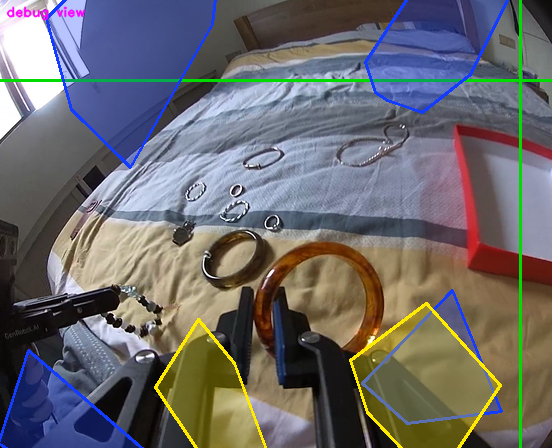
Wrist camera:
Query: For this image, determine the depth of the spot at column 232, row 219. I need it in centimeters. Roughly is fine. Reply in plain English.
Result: Around 30 centimetres.
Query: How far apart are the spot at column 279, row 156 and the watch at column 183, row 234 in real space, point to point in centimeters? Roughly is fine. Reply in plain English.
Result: About 20 centimetres apart.
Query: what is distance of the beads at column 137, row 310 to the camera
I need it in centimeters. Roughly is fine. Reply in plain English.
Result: Close to 24 centimetres.
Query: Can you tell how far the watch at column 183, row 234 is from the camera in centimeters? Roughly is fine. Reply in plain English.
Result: The camera is 31 centimetres from the watch at column 183, row 234.
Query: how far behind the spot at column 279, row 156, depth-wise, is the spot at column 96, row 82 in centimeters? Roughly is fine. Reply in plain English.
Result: Approximately 56 centimetres.
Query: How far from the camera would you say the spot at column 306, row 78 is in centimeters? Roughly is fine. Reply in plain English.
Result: It's about 73 centimetres away.
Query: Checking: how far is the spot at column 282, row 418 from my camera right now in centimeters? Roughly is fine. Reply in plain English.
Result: Depth: 13 centimetres.
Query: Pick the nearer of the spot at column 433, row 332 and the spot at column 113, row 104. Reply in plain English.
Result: The spot at column 433, row 332, I think.
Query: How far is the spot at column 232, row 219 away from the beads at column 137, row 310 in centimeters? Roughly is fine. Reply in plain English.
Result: Just about 18 centimetres.
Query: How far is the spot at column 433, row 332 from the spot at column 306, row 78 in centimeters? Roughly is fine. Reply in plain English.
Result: Close to 87 centimetres.
